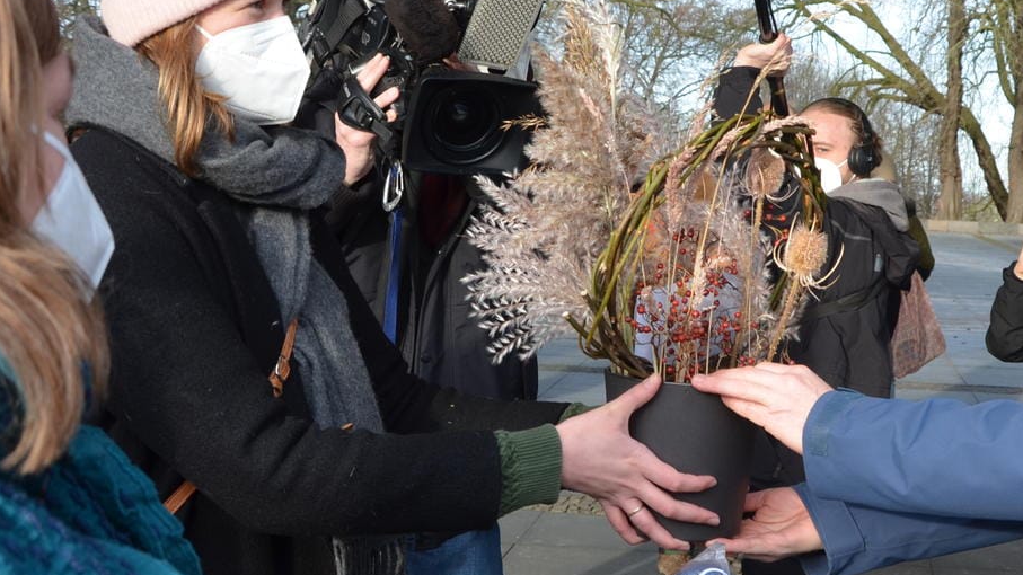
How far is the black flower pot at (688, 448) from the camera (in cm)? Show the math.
Endpoints: (607, 373), (731, 537)
True size: about 30.0 cm
Apparent size = sqrt((731 - 607)^2 + (537 - 373)^2) = 206 px
Focal length: about 1430 px
Distance = focal length * true size / apparent size = 1430 * 30.0 / 206 = 208.3 cm
